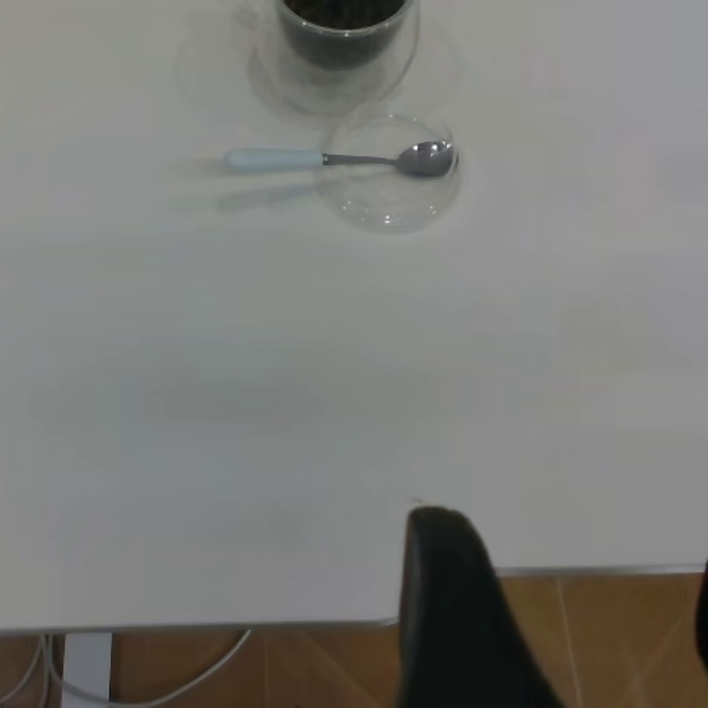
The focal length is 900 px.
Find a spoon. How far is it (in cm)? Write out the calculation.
Pixel: (431, 158)
Opposite edges: (232, 168), (453, 158)
Apparent size = sqrt((453 - 232)^2 + (168 - 158)^2) = 221 px
Real size: about 13.6 cm
Depth = focal length * real size / apparent size = 900 * 13.6 / 221 = 55.4 cm
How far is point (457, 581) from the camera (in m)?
0.104
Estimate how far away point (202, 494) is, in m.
0.482
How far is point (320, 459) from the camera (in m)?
0.489
